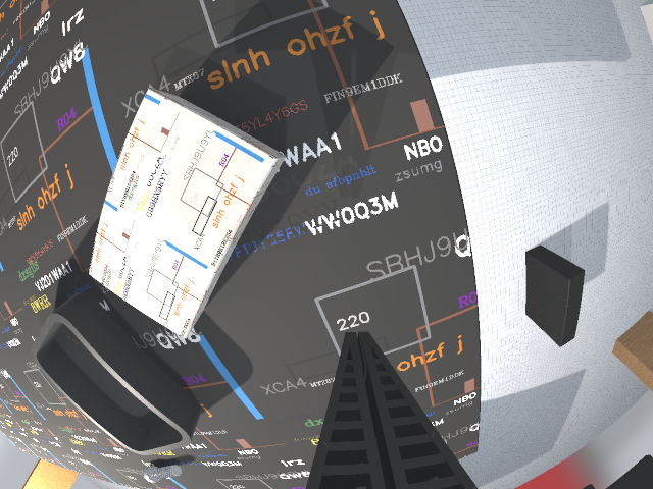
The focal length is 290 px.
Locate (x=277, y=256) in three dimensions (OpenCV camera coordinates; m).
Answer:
(-0.029, 0.007, 0.169)

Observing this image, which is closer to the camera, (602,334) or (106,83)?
(106,83)

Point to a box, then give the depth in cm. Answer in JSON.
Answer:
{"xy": [178, 208], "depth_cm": 12.3}

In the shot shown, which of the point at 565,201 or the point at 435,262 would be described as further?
the point at 565,201

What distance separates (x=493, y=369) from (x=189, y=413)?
5.519 feet

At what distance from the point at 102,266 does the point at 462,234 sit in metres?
0.221

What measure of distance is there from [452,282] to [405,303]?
3.5 cm

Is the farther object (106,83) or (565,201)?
(565,201)

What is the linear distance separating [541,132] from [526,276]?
0.672 m

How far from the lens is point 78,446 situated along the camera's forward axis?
275 mm

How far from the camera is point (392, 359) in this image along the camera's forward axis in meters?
0.199

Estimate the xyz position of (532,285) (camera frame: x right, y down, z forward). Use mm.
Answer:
(975, 196, 1116)

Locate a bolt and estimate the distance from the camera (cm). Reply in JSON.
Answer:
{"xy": [159, 473], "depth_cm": 24.5}

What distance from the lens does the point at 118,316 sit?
0.597 ft

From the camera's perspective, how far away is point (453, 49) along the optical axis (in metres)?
0.836

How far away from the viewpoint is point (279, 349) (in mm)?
193

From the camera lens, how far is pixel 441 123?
146 mm

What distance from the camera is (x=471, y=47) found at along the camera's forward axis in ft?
2.722

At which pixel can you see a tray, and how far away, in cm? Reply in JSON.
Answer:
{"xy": [106, 389], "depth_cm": 20.9}

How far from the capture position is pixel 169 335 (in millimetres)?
188
